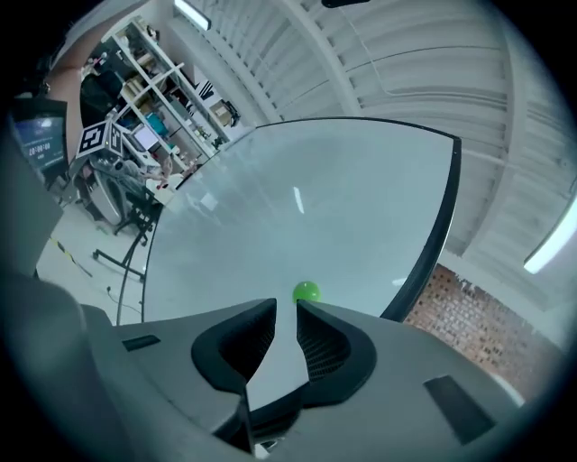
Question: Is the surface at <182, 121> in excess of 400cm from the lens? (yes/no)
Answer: no

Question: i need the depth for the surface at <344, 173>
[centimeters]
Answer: 27.1cm

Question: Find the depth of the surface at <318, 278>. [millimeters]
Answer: 181mm

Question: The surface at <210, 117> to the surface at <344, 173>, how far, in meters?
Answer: 2.958m

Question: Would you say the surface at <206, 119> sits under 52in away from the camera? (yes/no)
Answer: no

